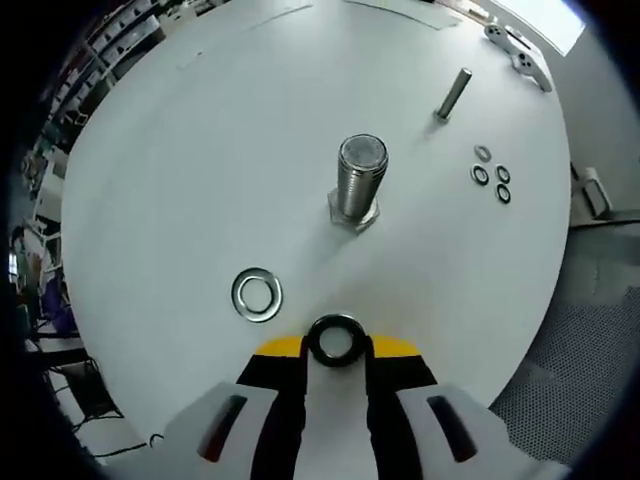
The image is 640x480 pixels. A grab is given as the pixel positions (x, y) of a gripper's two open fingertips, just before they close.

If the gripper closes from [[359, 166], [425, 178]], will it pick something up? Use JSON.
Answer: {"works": false, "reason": "finger_hits_object"}

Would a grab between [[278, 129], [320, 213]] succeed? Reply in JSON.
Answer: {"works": false, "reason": "slips"}

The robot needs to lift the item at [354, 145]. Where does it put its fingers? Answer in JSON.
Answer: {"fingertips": [[298, 163], [417, 216]]}

